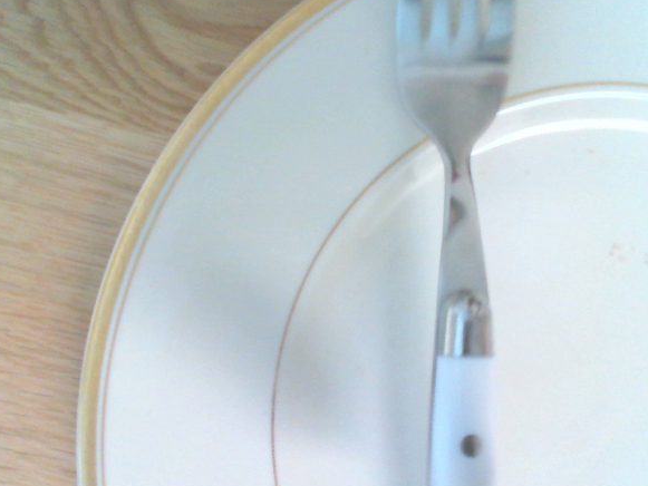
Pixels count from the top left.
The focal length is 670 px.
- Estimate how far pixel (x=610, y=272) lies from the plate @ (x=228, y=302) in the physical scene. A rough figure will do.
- Around 10 cm, point to point.
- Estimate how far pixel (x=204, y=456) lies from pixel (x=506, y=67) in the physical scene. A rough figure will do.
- Around 12 cm, point to point.
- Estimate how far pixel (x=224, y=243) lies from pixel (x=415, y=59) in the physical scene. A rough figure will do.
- Around 6 cm, point to point.
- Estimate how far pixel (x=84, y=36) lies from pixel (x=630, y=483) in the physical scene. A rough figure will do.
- Around 19 cm, point to point.
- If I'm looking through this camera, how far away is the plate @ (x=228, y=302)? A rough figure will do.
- Approximately 16 cm.
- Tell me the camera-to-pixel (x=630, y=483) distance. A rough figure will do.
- It's about 18 cm away.
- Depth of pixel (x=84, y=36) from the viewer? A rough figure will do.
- 19 cm or so.
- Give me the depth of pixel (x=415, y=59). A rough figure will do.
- Pixel (x=415, y=59) sits about 17 cm away.
